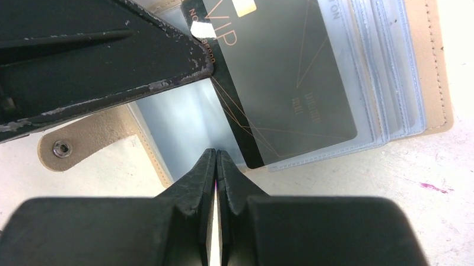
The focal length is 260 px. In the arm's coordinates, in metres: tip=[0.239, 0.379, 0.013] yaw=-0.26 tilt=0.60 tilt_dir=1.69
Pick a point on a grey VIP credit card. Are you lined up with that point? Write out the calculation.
Grey VIP credit card: pixel (254, 20)
Spot straight below the gripper: (218, 149)
Error right in the image ≈ 0.021 m
Error up in the image ≈ 0.072 m
Image right, in the arm's axes = (cos(yaw), sin(yaw)) = (cos(-0.26), sin(-0.26)) = (0.966, -0.257)
Image up, in the arm's axes = (-sin(yaw), cos(yaw)) = (0.257, 0.966)
Move = error right * image right + error up * image up = 0.021 * (0.966, -0.257) + 0.072 * (0.257, 0.966) = (0.039, 0.064) m
Target = tip + move = (0.239, 0.379) + (0.039, 0.064) = (0.278, 0.443) m
Length of the move = sqrt(0.039^2 + 0.064^2) = 0.075 m
Lined up (within 0.02 m)? 0.075 >= 0.02, so no
